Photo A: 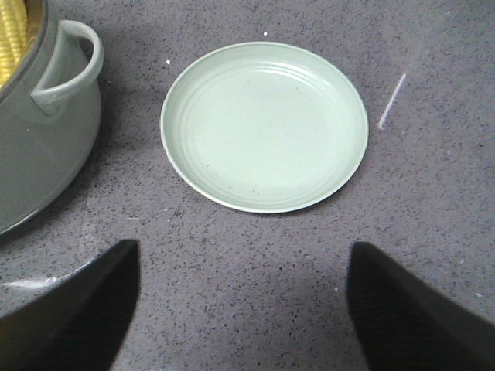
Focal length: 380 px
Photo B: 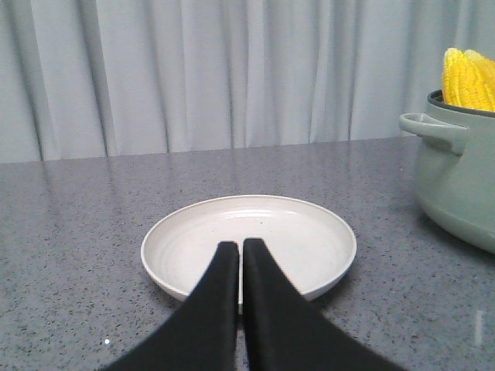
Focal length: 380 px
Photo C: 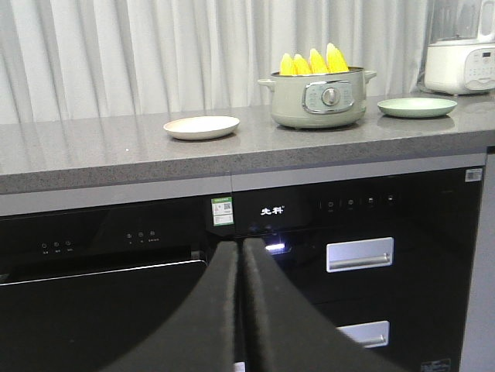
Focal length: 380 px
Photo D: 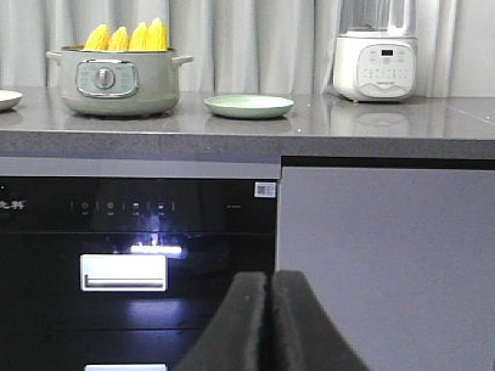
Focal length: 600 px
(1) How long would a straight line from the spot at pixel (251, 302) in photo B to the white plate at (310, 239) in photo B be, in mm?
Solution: 306 millimetres
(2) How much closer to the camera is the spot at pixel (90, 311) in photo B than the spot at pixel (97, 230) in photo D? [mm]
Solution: 826 millimetres
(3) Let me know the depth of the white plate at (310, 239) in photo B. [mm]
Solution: 386 millimetres
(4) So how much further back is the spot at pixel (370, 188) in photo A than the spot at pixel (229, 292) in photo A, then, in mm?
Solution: 49 millimetres
